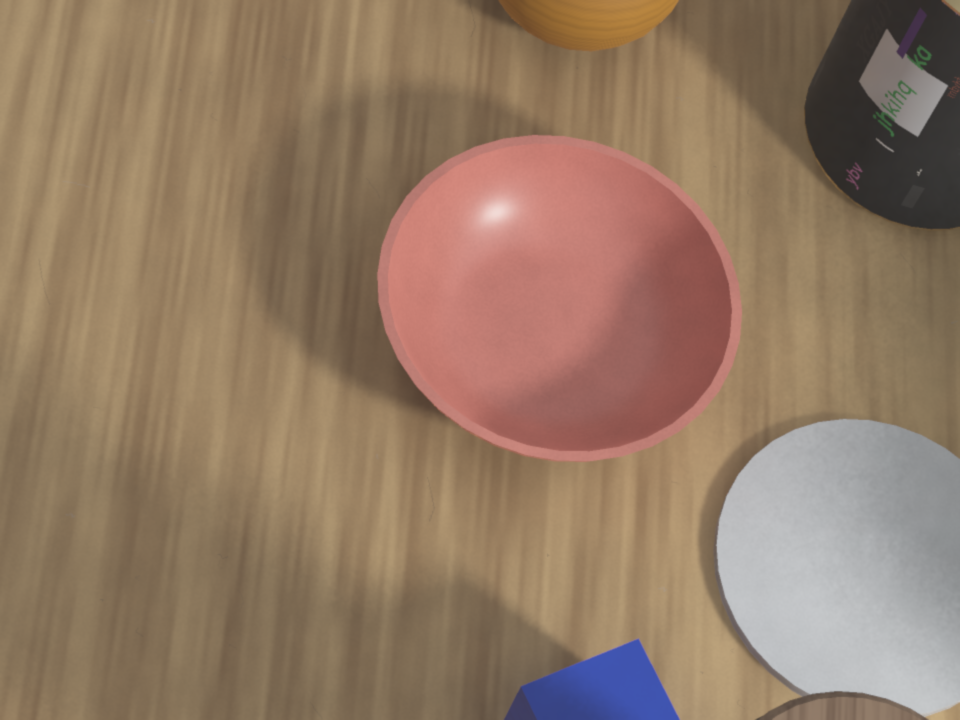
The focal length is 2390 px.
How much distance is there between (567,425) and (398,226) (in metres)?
0.076

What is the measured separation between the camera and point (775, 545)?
0.688m

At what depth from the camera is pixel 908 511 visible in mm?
700

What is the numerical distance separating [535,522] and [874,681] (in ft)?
0.347

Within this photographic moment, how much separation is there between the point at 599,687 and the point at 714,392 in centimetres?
10.0

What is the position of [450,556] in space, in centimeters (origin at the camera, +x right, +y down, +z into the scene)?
(-0.8, 5.6, 67.5)

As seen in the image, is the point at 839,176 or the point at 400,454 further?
the point at 839,176

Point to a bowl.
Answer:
[559,298]

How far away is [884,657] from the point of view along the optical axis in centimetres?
67.8

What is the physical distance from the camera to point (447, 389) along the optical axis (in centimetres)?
68.6

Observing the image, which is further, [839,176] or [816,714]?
[839,176]

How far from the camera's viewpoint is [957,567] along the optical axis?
69.4 centimetres

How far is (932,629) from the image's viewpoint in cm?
68.4

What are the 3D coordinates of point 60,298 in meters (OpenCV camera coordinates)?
(-0.122, -0.018, 0.693)

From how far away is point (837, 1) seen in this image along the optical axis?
30.98 inches

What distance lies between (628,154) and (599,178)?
0.038ft

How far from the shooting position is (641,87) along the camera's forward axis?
759 millimetres

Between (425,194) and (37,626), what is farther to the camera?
(425,194)
